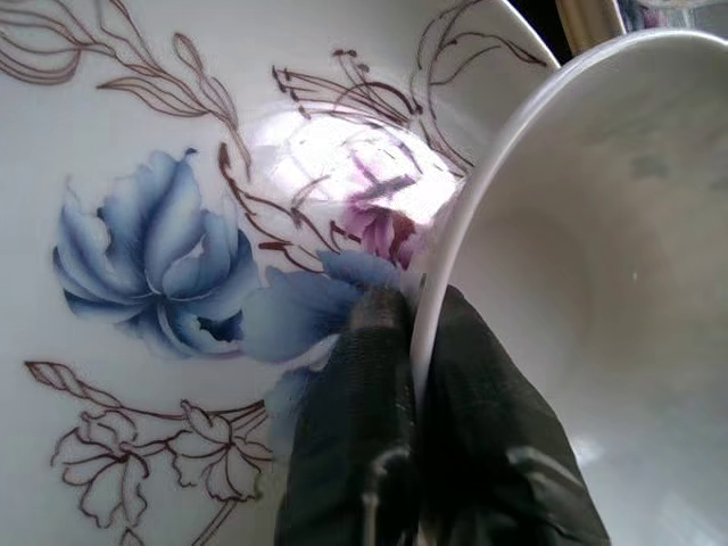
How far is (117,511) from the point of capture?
9.1cm

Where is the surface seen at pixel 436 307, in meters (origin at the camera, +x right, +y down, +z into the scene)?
(0.011, 0.006, 0.072)

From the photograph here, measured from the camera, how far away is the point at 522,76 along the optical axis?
5.37 inches

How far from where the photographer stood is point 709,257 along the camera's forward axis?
4.89 inches

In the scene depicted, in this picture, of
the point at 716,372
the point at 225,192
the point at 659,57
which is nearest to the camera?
the point at 659,57

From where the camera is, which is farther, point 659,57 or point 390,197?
point 390,197

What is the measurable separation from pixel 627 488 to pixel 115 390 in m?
0.14

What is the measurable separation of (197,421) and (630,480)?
119 mm

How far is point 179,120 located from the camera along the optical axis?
4.01 inches

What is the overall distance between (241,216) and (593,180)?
0.300 feet

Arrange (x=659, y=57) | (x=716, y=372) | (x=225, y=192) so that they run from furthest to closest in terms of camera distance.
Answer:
(x=716, y=372) → (x=225, y=192) → (x=659, y=57)

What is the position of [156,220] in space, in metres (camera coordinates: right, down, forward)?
(-0.044, -0.010, 0.097)

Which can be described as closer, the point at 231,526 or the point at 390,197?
the point at 231,526

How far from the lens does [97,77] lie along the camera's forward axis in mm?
96

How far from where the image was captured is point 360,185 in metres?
0.12

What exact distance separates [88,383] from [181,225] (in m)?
0.04

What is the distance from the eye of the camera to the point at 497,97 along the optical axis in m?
0.14

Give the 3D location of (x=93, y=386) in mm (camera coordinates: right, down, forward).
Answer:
(-54, 24, 91)

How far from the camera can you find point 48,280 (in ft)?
0.29

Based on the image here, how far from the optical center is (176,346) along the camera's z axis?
0.10 meters

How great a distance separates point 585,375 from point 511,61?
0.10 meters

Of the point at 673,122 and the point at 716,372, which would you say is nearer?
the point at 673,122

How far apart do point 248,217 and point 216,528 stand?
6.8 cm
